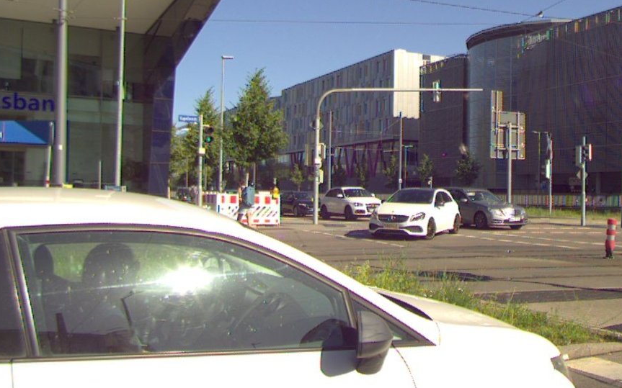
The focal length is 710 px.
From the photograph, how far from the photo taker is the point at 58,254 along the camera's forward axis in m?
2.41

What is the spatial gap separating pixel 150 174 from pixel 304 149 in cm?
854

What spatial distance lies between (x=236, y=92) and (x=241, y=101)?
0.74 metres

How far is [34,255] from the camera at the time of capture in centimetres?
241

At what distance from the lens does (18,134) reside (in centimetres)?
3042

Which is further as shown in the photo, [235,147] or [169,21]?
[235,147]

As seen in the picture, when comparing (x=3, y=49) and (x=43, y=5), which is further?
(x=3, y=49)

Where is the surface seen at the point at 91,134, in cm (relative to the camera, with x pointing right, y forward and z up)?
(-1133, 3841, 302)

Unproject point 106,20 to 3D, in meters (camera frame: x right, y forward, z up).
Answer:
(-9.12, 33.03, 7.56)

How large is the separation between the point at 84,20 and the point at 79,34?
89 cm

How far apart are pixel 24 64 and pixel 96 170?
7.26 metres

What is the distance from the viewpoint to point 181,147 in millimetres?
55347

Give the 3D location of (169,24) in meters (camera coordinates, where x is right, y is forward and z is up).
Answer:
(-6.40, 33.41, 7.52)

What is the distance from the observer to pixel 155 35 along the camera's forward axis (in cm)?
3512

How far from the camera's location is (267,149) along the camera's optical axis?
1433 inches

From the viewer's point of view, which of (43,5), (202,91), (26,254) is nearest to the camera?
(26,254)

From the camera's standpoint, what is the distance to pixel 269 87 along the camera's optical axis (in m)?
37.2

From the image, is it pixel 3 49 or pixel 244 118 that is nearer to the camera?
pixel 3 49

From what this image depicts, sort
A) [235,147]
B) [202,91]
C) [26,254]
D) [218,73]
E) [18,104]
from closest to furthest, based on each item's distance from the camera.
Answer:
[26,254] < [18,104] < [235,147] < [218,73] < [202,91]

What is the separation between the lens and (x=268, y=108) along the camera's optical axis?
121ft

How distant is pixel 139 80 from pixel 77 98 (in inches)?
112

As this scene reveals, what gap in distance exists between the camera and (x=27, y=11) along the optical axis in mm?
32174

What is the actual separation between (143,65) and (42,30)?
4.50 meters
